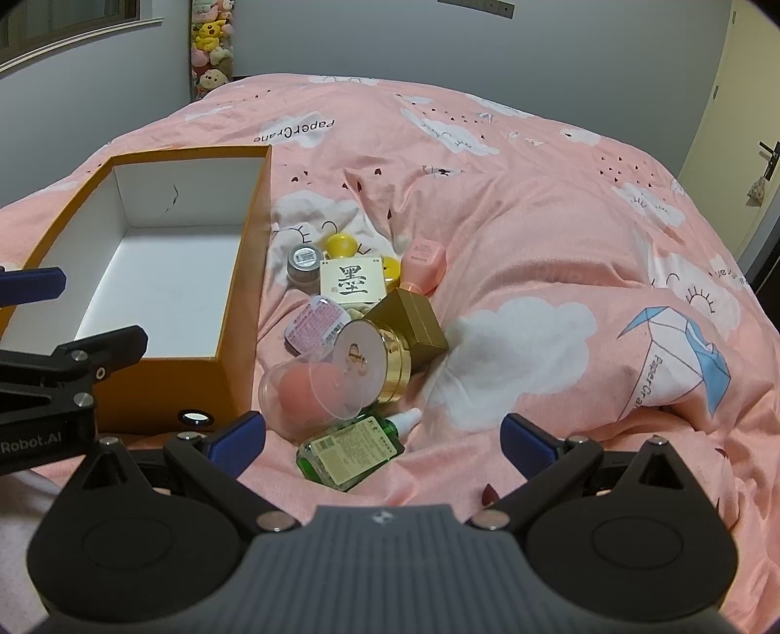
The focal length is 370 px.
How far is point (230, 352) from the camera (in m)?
0.218
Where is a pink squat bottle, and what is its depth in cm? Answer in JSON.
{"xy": [427, 261], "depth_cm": 38.7}
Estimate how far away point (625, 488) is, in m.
0.056
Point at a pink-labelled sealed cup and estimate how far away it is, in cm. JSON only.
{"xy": [315, 329], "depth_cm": 33.0}
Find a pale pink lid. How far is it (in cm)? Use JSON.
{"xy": [378, 366], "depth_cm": 27.9}
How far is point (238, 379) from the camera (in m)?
0.238
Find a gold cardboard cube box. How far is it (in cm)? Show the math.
Location: (415, 325)
Opposite edges: (384, 297), (440, 356)
Apparent span = sqrt((440 - 384)^2 + (356 - 297)^2) = 81 px
True span: about 7.0 cm
Distance = focal length * true span / apparent span = 370 * 7.0 / 81 = 32.0 cm
